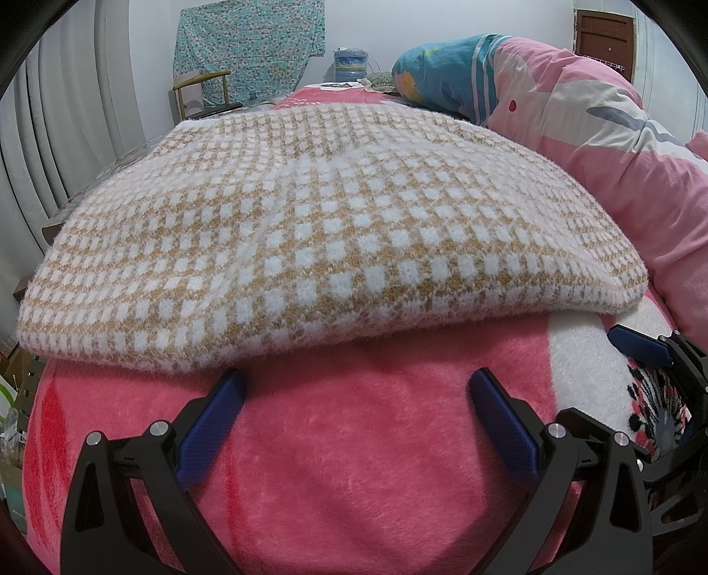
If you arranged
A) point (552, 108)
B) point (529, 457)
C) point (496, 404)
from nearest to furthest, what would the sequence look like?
point (529, 457), point (496, 404), point (552, 108)

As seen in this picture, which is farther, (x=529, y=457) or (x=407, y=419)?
(x=407, y=419)

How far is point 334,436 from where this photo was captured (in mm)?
93

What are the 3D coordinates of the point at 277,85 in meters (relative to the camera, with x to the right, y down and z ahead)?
(-1.105, -3.042, 2.844)

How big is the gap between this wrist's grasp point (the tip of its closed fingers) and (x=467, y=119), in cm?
88.0

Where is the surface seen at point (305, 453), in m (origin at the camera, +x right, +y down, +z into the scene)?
(-0.018, 0.056, 0.087)

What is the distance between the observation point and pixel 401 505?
7.5cm

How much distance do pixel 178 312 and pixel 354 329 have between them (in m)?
0.08

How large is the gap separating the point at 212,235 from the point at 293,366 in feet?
0.29

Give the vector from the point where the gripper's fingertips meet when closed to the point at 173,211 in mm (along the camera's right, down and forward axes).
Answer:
(-112, -89, 4)

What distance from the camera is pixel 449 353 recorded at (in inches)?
4.60

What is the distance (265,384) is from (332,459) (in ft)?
0.14

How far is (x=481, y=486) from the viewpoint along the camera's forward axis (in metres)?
0.08

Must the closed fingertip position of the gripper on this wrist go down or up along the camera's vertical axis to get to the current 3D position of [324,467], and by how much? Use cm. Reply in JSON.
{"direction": "down", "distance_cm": 2.5}

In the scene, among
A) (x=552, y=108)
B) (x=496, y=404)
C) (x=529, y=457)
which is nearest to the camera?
(x=529, y=457)

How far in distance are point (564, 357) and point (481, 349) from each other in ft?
0.16

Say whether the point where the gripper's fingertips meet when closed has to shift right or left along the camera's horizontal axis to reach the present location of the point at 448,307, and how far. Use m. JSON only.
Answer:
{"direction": "right", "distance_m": 0.038}

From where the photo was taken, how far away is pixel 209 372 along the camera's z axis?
10.8 centimetres

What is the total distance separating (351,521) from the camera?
2.82 inches

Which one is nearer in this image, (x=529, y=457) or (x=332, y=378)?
(x=529, y=457)

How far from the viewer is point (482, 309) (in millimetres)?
108

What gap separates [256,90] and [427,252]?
445.9cm

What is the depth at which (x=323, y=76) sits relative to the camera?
2581mm

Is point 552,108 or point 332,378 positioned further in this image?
point 552,108

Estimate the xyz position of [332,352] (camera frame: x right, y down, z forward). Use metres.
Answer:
(-0.010, 0.023, 0.118)

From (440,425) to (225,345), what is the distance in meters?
0.09

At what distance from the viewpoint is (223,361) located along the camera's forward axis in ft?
0.33
